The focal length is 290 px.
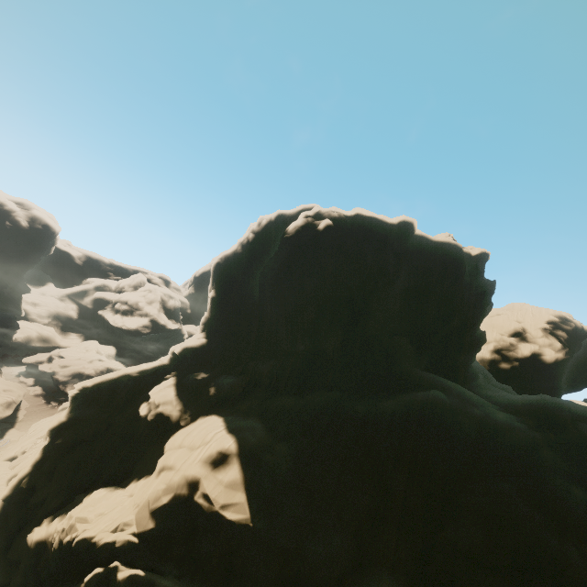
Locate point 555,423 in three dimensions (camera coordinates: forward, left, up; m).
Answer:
(24.19, -21.58, -10.70)

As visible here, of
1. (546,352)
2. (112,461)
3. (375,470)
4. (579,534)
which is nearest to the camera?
(579,534)

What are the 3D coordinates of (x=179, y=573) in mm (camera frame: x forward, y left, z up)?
(19469, 7575, -18587)

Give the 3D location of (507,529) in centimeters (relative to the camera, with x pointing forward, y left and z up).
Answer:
(1831, -1336, -1474)

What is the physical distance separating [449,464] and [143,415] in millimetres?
26732

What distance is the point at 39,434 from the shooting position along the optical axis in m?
37.5

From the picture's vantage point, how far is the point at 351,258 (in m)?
31.0

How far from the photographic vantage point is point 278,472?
2234cm

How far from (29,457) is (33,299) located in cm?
6641

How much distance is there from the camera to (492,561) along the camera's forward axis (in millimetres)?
17609

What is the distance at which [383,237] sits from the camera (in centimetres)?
3369

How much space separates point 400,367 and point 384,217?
1675cm

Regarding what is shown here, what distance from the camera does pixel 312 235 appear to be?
3094 cm

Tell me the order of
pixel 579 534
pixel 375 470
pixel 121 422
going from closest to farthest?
pixel 579 534 < pixel 375 470 < pixel 121 422

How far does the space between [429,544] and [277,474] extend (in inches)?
456

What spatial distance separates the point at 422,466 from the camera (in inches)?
933

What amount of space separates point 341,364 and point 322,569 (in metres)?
17.1

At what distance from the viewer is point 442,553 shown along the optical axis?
1970 centimetres

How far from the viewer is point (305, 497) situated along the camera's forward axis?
864 inches

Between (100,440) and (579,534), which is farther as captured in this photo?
(100,440)

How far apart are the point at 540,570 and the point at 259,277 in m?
29.4

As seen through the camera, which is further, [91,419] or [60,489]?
[91,419]

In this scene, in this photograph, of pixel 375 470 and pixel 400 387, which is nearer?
pixel 375 470
